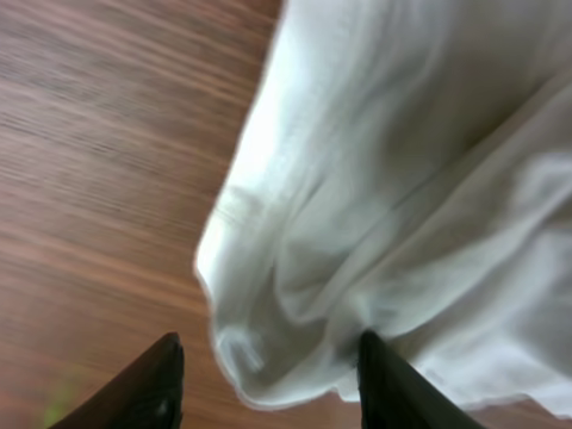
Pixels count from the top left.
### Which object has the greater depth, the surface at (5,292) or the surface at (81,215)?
The surface at (5,292)

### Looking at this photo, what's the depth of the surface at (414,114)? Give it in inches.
About 3.6 inches

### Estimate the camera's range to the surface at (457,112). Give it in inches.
About 3.7 inches

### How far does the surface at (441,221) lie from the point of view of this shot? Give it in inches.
About 4.1 inches

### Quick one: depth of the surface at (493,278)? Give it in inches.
About 4.5 inches

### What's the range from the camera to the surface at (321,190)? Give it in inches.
About 4.0 inches

